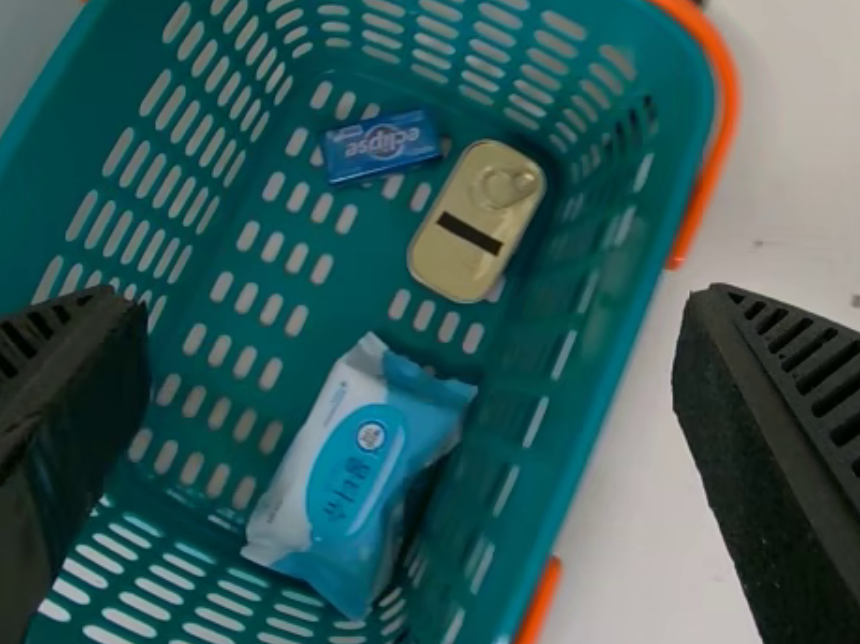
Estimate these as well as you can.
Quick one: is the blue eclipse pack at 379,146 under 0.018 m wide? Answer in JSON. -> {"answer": false}
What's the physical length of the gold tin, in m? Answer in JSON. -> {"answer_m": 0.103}
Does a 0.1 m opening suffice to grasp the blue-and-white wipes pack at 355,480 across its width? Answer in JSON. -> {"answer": true}
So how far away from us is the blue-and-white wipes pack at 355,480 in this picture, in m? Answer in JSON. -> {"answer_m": 0.409}
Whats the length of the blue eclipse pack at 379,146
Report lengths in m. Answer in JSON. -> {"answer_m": 0.076}
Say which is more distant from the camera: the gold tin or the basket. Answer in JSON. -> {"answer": "gold tin"}
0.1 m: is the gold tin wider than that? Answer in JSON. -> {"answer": false}
